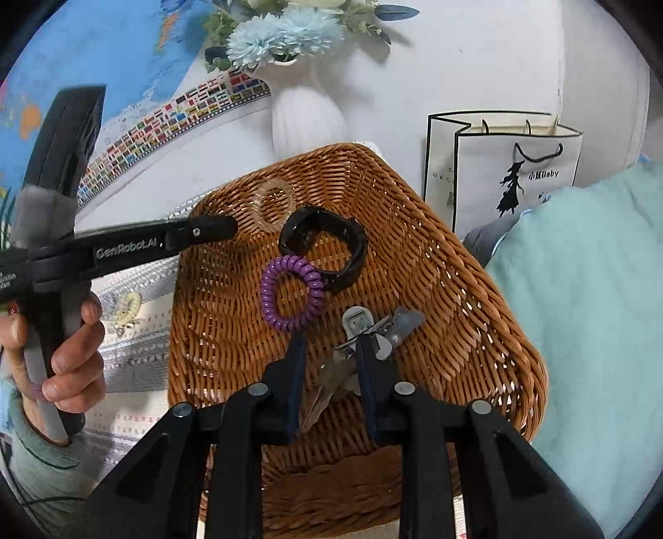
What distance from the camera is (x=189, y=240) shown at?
0.126 metres

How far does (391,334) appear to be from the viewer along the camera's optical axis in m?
0.149

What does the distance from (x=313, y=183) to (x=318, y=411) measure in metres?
0.216

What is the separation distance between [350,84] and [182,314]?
353 mm

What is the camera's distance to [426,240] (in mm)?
154

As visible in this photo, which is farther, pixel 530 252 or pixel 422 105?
pixel 422 105

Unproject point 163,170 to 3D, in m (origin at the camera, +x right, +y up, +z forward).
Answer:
(-0.272, 0.172, 0.325)

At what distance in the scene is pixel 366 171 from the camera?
221mm

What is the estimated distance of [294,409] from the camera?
74 millimetres

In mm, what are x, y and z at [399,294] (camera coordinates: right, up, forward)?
(50, -14, 183)

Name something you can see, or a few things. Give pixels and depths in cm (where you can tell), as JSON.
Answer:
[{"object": "black bracelet", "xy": [327, 247]}, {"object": "grey clip", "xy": [379, 328], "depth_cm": 15.1}, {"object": "purple coil band", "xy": [292, 292]}, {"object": "wicker basket", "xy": [477, 299], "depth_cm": 11.7}, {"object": "clear coil bracelet", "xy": [272, 206]}]

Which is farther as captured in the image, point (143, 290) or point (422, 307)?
point (143, 290)

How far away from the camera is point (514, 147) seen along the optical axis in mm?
269

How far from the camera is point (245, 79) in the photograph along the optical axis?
0.846ft

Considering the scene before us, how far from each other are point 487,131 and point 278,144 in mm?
340

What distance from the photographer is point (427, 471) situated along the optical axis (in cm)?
4.4

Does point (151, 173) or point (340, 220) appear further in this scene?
point (151, 173)

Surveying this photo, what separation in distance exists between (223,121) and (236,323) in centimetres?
29.4
